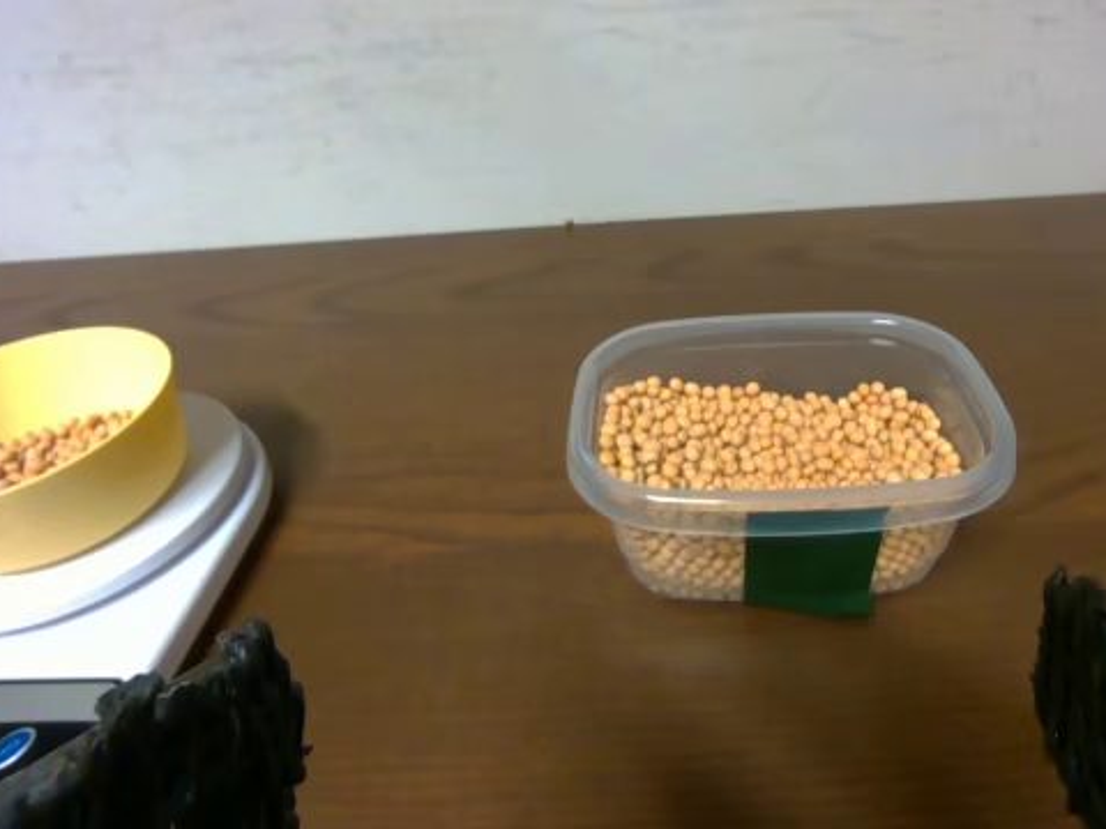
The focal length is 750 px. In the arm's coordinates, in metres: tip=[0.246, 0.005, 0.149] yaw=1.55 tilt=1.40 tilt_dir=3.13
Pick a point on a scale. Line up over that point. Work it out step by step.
Scale: at (31, 641)
Spot straight below the gripper: below the picture
Error right in the picture ~ -0.234 m
Error up in the picture ~ 0.119 m
Picture right, in the arm's axes = (cos(yaw), sin(yaw)) = (cos(1.55), sin(1.55)) = (0.021, 1.000)
Picture up, in the arm's axes = (-sin(yaw), cos(yaw)) = (-1.000, 0.021)
Move = error right * picture right + error up * picture up = -0.234 * (0.021, 1.000) + 0.119 * (-1.000, 0.021) = (-0.124, -0.232) m
Goal = tip + move = (0.246, 0.005) + (-0.124, -0.232) = (0.122, -0.227) m
Distance to move = sqrt((-0.124)**2 + (-0.232)**2) = 0.263 m
Lined up before the move (within 0.02 m)? 0.263 >= 0.02, so no
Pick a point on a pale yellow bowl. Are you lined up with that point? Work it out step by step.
Pale yellow bowl: at (51, 378)
Spot straight below the gripper: below the picture
Error right in the picture ~ -0.273 m
Error up in the picture ~ 0.225 m
Picture right, in the arm's axes = (cos(yaw), sin(yaw)) = (cos(1.55), sin(1.55)) = (0.021, 1.000)
Picture up, in the arm's axes = (-sin(yaw), cos(yaw)) = (-1.000, 0.021)
Move = error right * picture right + error up * picture up = -0.273 * (0.021, 1.000) + 0.225 * (-1.000, 0.021) = (-0.231, -0.268) m
Goal = tip + move = (0.246, 0.005) + (-0.231, -0.268) = (0.015, -0.263) m
Distance to move = sqrt((-0.231)**2 + (-0.268)**2) = 0.354 m
Lined up (within 0.02 m)? 0.354 >= 0.02, so no
